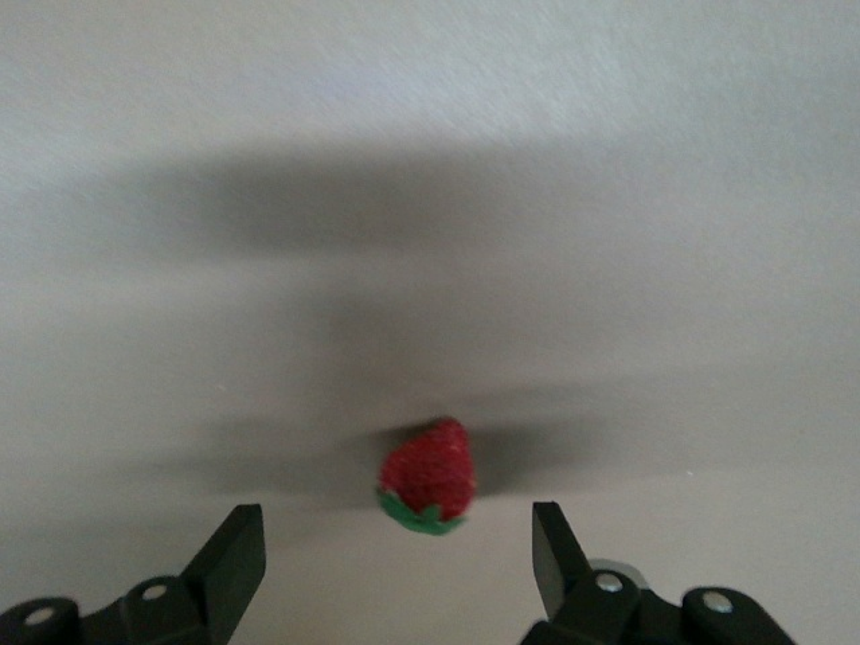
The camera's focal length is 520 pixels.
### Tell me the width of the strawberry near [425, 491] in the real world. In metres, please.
About 0.033 metres, judging by the image.

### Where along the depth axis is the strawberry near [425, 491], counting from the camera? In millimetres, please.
Its depth is about 169 millimetres.

